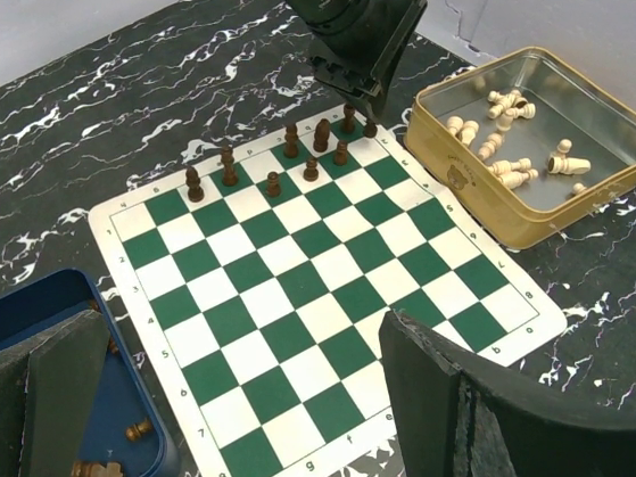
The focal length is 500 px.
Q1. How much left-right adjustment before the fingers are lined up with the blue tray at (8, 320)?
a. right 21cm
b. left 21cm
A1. b.

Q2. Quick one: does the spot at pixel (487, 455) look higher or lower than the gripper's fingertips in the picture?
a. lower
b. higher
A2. a.

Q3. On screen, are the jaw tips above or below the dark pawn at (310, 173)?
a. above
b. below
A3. b.

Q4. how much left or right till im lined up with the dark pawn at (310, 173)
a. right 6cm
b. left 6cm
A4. a.

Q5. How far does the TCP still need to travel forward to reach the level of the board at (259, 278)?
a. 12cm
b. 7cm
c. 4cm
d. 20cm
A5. d.

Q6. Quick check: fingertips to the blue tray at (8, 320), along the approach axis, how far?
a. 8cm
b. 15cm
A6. b.

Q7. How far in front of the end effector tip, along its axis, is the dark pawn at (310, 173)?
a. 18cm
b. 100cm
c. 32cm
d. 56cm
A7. c.

